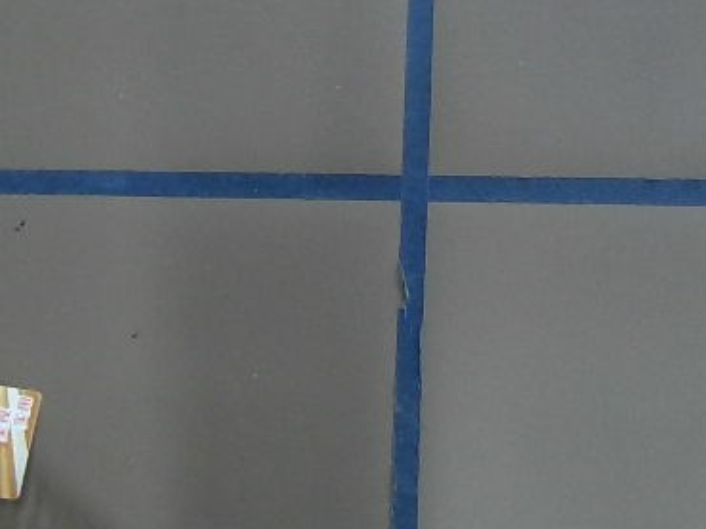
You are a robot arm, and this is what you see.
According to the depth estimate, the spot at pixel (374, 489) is 0.339 metres from the camera.
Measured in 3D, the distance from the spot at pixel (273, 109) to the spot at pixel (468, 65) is 0.077 metres.
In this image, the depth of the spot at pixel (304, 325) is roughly 0.343 metres.
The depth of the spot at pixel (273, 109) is 0.345 metres.
